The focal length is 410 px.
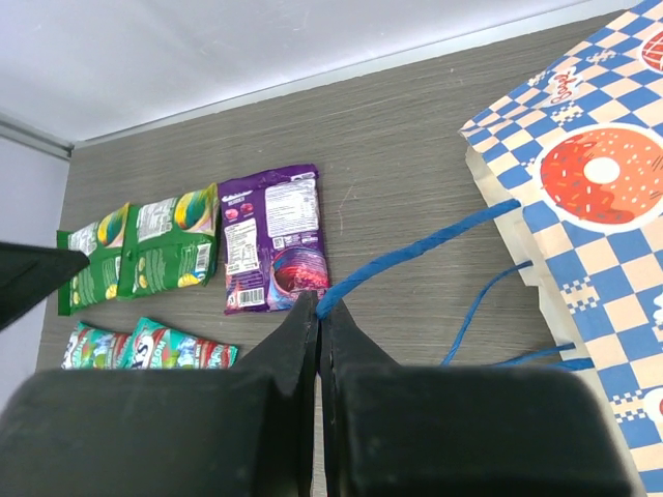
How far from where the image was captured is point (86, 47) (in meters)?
0.485

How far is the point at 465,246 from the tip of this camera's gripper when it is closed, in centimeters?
26.8

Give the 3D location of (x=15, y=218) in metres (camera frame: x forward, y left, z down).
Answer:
(0.690, 0.533, -0.059)

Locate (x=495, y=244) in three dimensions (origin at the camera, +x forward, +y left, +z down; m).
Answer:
(0.369, -0.154, -0.008)

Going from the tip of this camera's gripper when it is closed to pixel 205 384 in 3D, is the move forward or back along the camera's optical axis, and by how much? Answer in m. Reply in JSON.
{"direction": "back", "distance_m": 0.115}

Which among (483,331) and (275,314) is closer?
(483,331)

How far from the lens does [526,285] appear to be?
1.150 ft

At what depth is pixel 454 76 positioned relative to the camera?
416mm

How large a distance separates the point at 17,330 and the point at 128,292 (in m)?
0.278

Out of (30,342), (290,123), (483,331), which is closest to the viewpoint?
(483,331)

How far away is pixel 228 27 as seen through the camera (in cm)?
44.4

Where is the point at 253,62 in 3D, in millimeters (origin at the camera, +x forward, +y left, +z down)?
(501, 90, -236)

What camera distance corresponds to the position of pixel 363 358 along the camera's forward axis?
0.085 m

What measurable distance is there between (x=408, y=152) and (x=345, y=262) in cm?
13.3

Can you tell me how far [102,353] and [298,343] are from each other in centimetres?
55.0

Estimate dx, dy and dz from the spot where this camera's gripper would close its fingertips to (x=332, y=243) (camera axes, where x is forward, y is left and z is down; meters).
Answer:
(0.298, -0.009, -0.028)

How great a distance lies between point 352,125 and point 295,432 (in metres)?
0.443

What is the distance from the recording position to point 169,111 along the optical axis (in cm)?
61.5

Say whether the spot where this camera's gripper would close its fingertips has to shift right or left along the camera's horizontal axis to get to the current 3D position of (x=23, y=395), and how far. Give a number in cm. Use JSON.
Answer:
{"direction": "left", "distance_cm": 2.3}

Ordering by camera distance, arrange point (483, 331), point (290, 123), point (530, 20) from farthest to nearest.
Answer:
1. point (290, 123)
2. point (530, 20)
3. point (483, 331)

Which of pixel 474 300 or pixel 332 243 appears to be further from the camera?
pixel 332 243

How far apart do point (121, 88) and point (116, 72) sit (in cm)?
3.7

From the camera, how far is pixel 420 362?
0.382 m

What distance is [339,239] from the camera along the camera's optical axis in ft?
1.458

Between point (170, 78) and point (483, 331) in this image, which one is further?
point (170, 78)

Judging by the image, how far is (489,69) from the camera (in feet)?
1.315

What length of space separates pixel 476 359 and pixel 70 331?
0.599 metres
